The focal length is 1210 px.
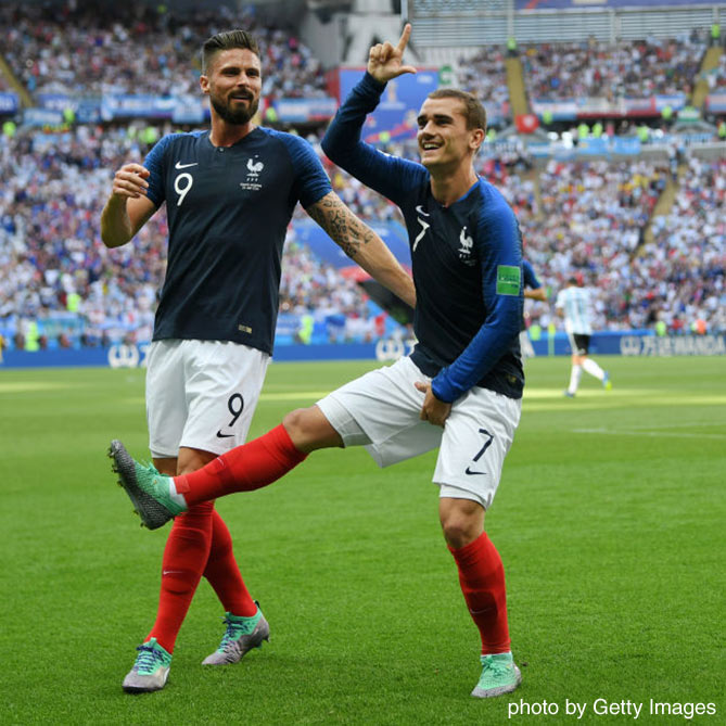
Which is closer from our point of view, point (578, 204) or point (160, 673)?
point (160, 673)

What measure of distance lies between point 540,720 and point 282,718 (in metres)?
0.88

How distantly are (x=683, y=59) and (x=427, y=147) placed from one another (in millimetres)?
56157

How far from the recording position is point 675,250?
4719cm

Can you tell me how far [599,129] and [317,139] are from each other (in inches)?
514

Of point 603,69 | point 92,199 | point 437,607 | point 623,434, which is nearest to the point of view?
point 437,607

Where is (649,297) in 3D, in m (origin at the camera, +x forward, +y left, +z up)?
(45.09, -10.71, 2.43)

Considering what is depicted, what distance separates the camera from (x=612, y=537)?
25.3 ft

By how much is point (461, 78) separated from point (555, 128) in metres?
4.95

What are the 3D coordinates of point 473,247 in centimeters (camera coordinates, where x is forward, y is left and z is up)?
(460, -42, 44)

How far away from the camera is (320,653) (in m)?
5.10

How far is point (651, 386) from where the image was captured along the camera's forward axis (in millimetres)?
24172

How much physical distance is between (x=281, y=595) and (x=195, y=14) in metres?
52.4

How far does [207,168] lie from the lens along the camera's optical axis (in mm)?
5020

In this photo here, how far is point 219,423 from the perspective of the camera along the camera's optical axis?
4855 mm

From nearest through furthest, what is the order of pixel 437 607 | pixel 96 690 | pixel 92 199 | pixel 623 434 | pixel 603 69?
pixel 96 690 < pixel 437 607 < pixel 623 434 < pixel 92 199 < pixel 603 69

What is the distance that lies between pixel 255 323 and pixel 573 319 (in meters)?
17.7

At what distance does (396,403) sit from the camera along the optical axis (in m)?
4.75

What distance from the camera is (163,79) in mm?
50438

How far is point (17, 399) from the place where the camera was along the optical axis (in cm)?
2309

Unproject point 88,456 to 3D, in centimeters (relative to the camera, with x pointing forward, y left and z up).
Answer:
(1348, 307, -104)

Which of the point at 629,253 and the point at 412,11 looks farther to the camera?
the point at 412,11

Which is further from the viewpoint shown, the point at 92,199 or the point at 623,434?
the point at 92,199
